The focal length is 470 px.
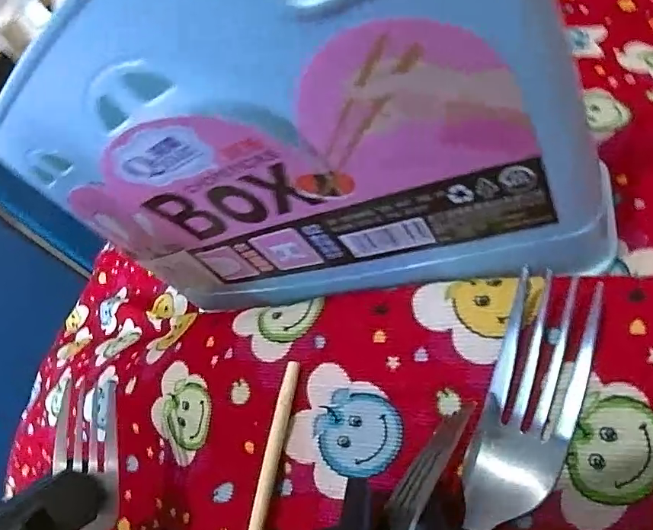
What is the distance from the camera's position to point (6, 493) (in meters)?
0.269

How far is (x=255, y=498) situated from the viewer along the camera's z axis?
0.443 ft

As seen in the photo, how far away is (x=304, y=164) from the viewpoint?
0.378 ft

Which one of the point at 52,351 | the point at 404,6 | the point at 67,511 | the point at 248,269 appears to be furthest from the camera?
the point at 52,351

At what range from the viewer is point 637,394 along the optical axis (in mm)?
86

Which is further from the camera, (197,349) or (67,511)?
(197,349)

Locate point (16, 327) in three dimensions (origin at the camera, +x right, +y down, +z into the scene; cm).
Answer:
(-42.2, 5.6, 53.0)

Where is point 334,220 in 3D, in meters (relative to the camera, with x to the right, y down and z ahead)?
(0.002, -0.013, 0.131)

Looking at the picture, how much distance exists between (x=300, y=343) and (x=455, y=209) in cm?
6.9

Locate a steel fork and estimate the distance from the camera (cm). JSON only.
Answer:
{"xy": [424, 477], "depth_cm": 10.3}

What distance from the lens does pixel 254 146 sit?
4.43 inches

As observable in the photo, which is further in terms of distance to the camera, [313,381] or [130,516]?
[130,516]

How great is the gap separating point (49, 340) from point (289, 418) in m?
0.564

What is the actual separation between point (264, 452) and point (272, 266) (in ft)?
0.205

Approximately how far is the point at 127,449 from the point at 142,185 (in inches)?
5.03

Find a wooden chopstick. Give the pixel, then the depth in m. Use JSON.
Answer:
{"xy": [271, 462], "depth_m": 0.136}

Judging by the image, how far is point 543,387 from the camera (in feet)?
0.332

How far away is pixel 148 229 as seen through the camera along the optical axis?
6.27 inches

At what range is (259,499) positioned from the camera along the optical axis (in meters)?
0.130
